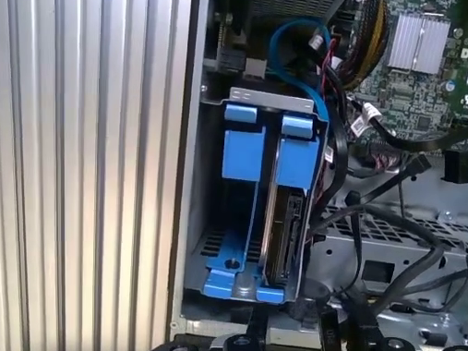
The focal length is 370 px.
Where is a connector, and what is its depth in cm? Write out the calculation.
Location: (459, 163)
Edges: (457, 183), (458, 152)
Span in the image = √((458 − 457)² + (183 − 152)²) = 31 px
Physical span ≈ 1.3 cm
Depth = focal length × physical span ÷ span in the image = 370 × 1.3 ÷ 31 = 15.5 cm
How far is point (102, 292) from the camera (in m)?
0.388
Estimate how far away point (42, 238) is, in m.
0.371
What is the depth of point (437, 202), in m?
0.363
